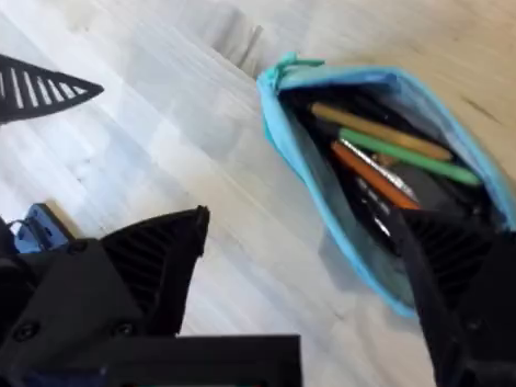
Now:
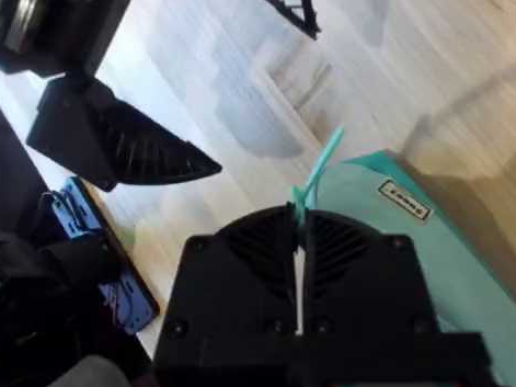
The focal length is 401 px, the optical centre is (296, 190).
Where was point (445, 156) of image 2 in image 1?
[355, 60]
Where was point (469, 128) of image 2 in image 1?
[366, 36]
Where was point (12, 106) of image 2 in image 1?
out of view
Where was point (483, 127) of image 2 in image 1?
[375, 31]
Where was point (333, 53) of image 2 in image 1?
[260, 19]
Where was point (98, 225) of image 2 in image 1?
[64, 240]
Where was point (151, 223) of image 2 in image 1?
[120, 218]
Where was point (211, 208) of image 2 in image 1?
[177, 179]
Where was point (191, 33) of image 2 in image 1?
[147, 41]
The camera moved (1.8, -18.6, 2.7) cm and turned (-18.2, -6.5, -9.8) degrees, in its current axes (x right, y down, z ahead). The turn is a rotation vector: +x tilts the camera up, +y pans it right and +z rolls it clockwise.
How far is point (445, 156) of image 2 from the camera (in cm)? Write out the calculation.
Same point in image 1: (355, 60)
Lens distortion: small
Corrected for the turn = (355, 60) rotated by (18.2, 6.5, 9.8) degrees = (456, -89)
Disparity in y = -89 - 156 = -245 px
Pixels from centre = -89 - 190 = -279 px
Depth = (focal length · move down - pixels from centre · move ahead) / disparity = (401 · (-18.6) - (-279) · 2.7) / (-245) = (-7458.6 - (-753.3)) / (-245) = -6705.3 / (-245) = 27.4 cm
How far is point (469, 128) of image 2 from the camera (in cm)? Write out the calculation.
Same point in image 1: (366, 36)
Lens distortion: small
Corrected for the turn = (366, 36) rotated by (18.2, 6.5, 9.8) degrees = (478, -122)
Disparity in y = -122 - 128 = -250 px
Pixels from centre = -122 - 190 = -312 px
Depth = (focal length · move down - pixels from centre · move ahead) / disparity = (401 · (-18.6) - (-312) · 2.7) / (-250) = (-7458.6 - (-842.4)) / (-250) = -6616.2 / (-250) = 26.5 cm
